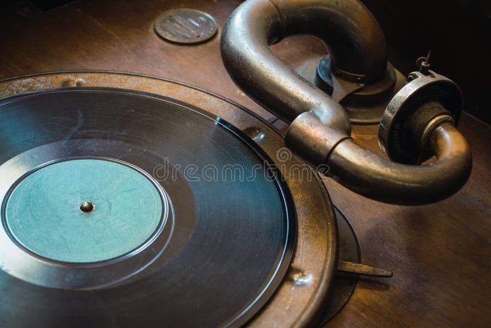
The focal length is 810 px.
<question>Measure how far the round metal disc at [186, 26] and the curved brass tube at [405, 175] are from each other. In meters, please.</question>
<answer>approximately 0.269m</answer>
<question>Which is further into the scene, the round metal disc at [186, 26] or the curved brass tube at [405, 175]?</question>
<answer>the round metal disc</answer>
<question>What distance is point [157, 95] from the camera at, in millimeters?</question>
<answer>approximately 539mm</answer>
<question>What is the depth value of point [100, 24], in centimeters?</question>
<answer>approximately 64.2cm</answer>
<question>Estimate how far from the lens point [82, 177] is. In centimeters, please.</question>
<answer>approximately 49.1cm</answer>
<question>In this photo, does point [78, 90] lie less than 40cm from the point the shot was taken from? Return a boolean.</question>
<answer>false</answer>
